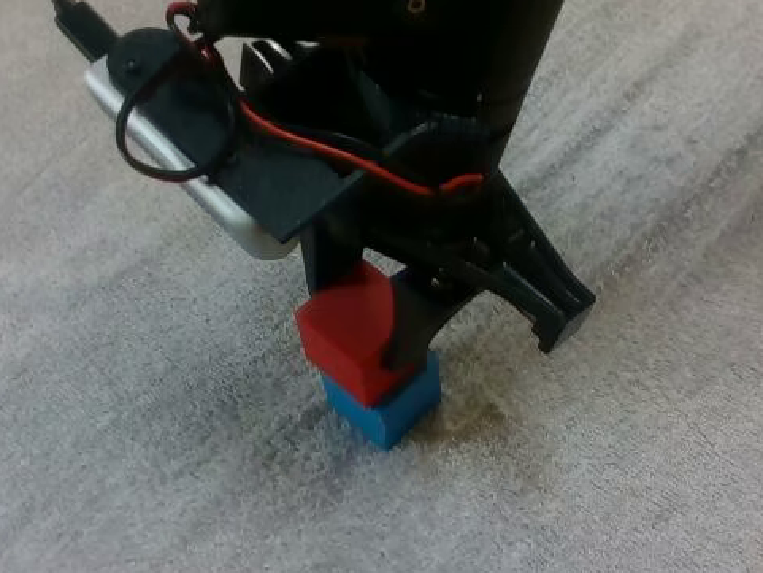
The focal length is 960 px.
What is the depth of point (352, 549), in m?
0.42
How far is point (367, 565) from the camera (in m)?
0.42
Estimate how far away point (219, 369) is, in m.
0.48
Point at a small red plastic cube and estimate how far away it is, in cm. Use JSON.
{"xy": [346, 330], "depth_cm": 37.2}
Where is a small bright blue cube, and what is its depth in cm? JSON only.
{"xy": [384, 411], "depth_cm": 41.7}
